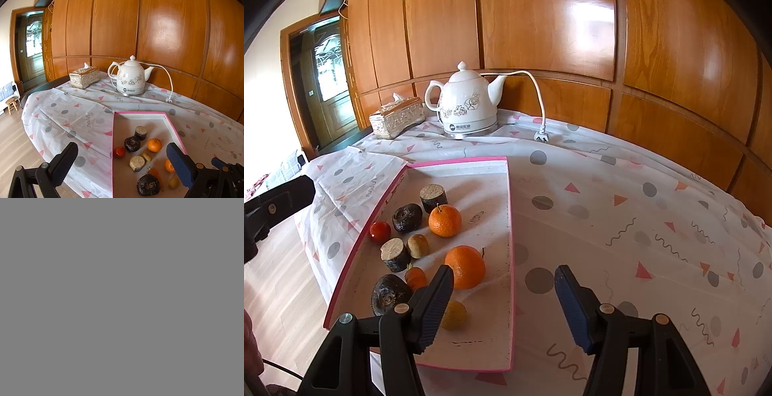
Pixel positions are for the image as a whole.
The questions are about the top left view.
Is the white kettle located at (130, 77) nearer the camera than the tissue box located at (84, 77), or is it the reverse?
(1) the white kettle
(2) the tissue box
(1) the white kettle
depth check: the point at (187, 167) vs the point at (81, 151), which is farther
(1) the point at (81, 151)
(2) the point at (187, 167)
(1) the point at (81, 151)
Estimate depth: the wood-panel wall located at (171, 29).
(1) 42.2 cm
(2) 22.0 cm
(1) 42.2 cm
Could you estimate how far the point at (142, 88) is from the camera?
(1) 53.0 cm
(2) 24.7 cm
(1) 53.0 cm
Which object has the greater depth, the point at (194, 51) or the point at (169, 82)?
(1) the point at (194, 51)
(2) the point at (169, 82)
(2) the point at (169, 82)
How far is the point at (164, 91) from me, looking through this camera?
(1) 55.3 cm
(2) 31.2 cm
(1) 55.3 cm
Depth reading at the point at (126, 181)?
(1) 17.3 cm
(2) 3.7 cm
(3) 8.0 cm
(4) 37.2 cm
(1) 17.3 cm
